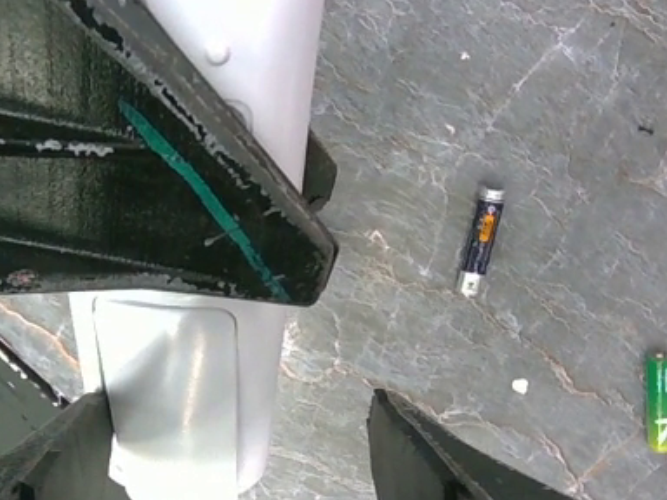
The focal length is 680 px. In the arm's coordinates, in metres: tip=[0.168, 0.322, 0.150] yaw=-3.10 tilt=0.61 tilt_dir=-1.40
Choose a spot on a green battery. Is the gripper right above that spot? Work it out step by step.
Green battery: at (660, 363)
Where the gripper would land: (236, 403)
Offset right in the image ≈ 0.160 m
Offset up in the image ≈ -0.035 m, after correcting for the viewing angle (in raw pixels, the point is above the landing spot)
Image right, in the arm's axes = (cos(yaw), sin(yaw)) = (cos(-3.10), sin(-3.10)) = (-0.999, -0.042)
Image up, in the arm's axes = (-sin(yaw), cos(yaw)) = (0.042, -0.999)
Move = offset right × image right + offset up × image up = 0.160 × (-0.999, -0.042) + (-0.035) × (0.042, -0.999) = (-0.161, 0.028) m
New position = tip + move = (0.168, 0.322) + (-0.161, 0.028) = (0.007, 0.350) m
Length of the move = √((-0.161)² + 0.028²) = 0.163 m
Lined up (within 0.02 m)? 0.163 ≥ 0.02, so no
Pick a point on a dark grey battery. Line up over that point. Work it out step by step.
Dark grey battery: at (490, 198)
Where the gripper would land: (236, 403)
Offset right in the image ≈ 0.085 m
Offset up in the image ≈ 0.031 m
Image right, in the arm's axes = (cos(yaw), sin(yaw)) = (cos(-3.10), sin(-3.10)) = (-0.999, -0.042)
Image up, in the arm's axes = (-sin(yaw), cos(yaw)) = (0.042, -0.999)
Move = offset right × image right + offset up × image up = 0.085 × (-0.999, -0.042) + 0.031 × (0.042, -0.999) = (-0.084, -0.035) m
New position = tip + move = (0.168, 0.322) + (-0.084, -0.035) = (0.084, 0.287) m
Length of the move = √((-0.084)² + (-0.035)²) = 0.091 m
Already lined up (within 0.02 m)? 0.091 ≥ 0.02, so no
